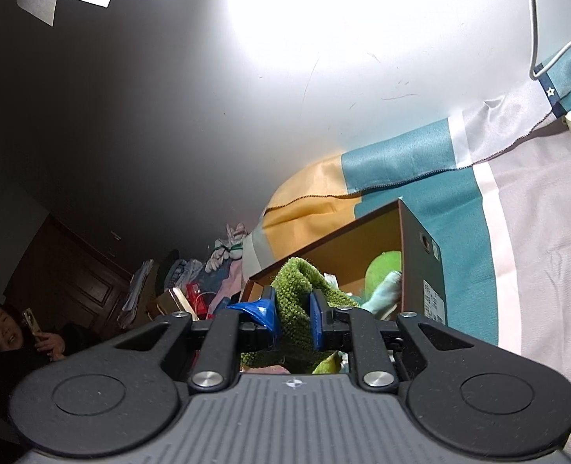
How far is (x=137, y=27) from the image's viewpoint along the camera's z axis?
1.578 ft

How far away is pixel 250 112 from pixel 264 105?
0.135 feet

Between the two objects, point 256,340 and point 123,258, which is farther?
point 123,258

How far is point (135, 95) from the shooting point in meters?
0.657

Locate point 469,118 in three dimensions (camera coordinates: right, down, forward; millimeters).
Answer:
(307, -189, 390)

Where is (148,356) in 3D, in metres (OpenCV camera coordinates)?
(-0.034, 0.031, 0.062)

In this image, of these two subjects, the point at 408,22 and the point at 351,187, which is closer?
the point at 408,22

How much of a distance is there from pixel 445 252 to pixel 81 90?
1.082m

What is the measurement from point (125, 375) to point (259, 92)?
0.586 metres

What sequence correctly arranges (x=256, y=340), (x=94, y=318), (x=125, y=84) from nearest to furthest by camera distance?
1. (x=256, y=340)
2. (x=125, y=84)
3. (x=94, y=318)

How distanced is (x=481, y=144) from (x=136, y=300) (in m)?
1.368

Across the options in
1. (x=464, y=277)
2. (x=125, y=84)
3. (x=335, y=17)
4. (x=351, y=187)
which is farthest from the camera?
(x=125, y=84)

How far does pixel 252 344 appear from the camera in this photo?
0.313ft

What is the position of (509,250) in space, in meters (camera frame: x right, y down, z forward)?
(0.263, 0.023, 0.268)

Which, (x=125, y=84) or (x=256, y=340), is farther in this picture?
(x=125, y=84)

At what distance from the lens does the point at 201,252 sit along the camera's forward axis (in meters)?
1.275

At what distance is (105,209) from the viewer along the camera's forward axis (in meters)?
1.381

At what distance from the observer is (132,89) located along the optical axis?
64.2 centimetres

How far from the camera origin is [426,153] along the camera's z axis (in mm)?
447

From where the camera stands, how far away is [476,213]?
33.6 cm

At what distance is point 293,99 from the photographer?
1.752 ft

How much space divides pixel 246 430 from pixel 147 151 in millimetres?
948

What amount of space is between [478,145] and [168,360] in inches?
19.77
